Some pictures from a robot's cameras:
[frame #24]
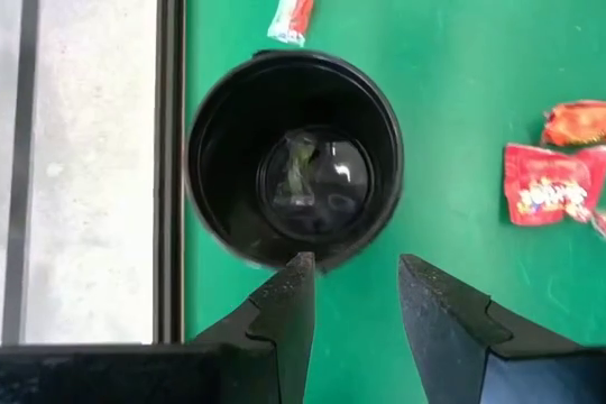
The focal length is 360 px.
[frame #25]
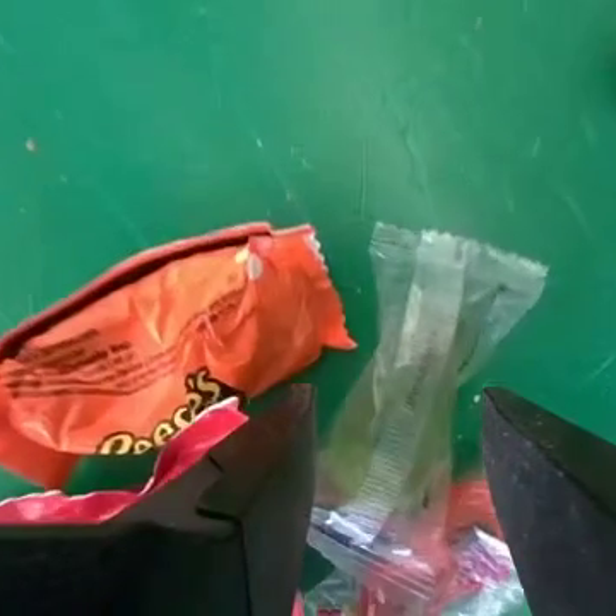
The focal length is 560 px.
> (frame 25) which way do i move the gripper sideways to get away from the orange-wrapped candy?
Right
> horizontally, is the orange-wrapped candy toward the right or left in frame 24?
Right
